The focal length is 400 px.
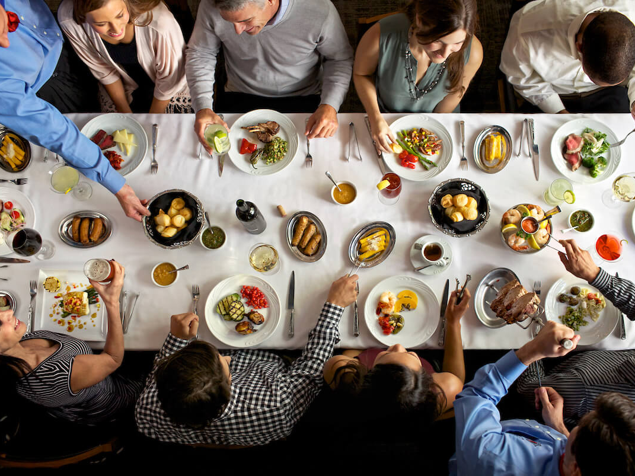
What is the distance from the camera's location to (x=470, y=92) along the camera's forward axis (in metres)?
3.37

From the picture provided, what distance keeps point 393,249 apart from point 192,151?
120cm

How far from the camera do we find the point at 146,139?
7.06 feet

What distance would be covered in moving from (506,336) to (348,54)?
181 cm

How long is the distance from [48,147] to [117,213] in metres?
0.42

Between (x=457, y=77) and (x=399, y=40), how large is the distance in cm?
39

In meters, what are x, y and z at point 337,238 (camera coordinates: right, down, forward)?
(0.10, 0.00, 2.04)

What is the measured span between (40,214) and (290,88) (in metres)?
1.64

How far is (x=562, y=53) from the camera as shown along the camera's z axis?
2.24 metres

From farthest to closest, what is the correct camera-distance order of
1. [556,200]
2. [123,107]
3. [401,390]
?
[123,107] > [556,200] > [401,390]

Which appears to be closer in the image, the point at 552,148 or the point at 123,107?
the point at 552,148

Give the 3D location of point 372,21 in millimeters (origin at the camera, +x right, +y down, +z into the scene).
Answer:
(362, -1415, 2594)

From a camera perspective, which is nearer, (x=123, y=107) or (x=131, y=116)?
(x=131, y=116)

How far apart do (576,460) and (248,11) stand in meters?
2.34

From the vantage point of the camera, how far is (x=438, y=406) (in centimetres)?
179

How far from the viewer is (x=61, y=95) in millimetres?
2584

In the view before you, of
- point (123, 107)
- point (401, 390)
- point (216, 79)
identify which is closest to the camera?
point (401, 390)

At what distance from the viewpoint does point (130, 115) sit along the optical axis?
218cm

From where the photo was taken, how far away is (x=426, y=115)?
2138mm

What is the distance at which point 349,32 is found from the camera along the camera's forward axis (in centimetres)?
363

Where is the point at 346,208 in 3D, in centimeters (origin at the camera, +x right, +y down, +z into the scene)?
(15, -15, 206)

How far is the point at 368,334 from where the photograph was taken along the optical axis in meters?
1.97

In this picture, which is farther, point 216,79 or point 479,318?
point 216,79
